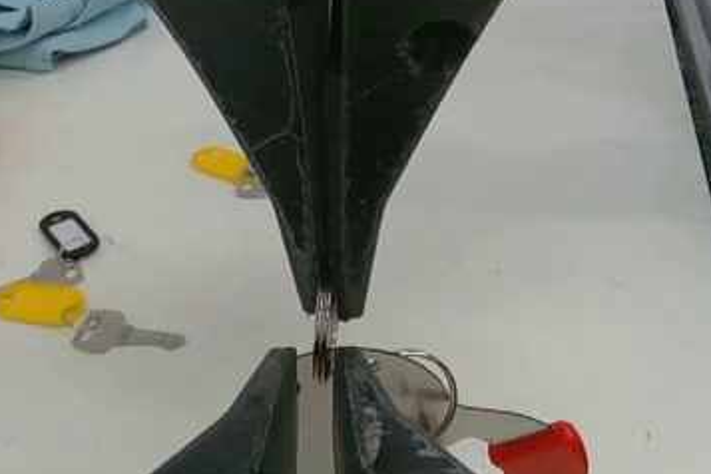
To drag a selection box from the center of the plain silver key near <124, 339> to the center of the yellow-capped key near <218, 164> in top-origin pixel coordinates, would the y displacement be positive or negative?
Negative

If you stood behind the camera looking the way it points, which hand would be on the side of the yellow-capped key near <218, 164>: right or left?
Left

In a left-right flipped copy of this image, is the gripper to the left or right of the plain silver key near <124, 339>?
Left

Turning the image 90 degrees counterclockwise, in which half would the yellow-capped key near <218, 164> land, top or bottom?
Bottom

